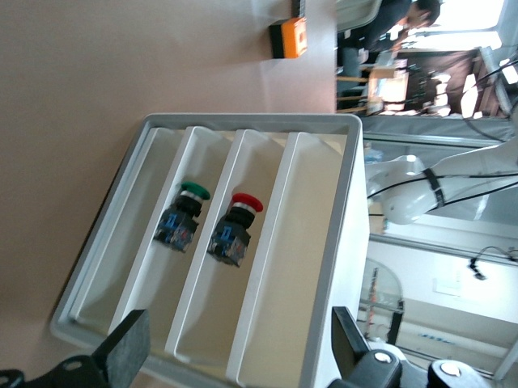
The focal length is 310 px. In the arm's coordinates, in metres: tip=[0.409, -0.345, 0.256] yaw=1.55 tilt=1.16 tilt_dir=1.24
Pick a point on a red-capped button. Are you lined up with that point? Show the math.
Red-capped button: at (234, 230)
Spot straight below the gripper: left of the picture
Offset right in the picture ≈ 0.147 m
Offset up in the picture ≈ -0.037 m
Picture right, in the arm's axes = (cos(yaw), sin(yaw)) = (cos(1.55), sin(1.55)) = (0.021, 1.000)
Picture up, in the arm's axes = (-sin(yaw), cos(yaw)) = (-1.000, 0.021)
Move = offset right * picture right + offset up * picture up = 0.147 * (0.021, 1.000) + (-0.037) * (-1.000, 0.021) = (0.040, 0.146) m
New position = tip + move = (0.409, -0.345) + (0.040, 0.146) = (0.449, -0.199) m
Distance to move = sqrt(0.040^2 + 0.146^2) = 0.151 m
Lined up (within 0.02 m)? 0.151 >= 0.02, so no
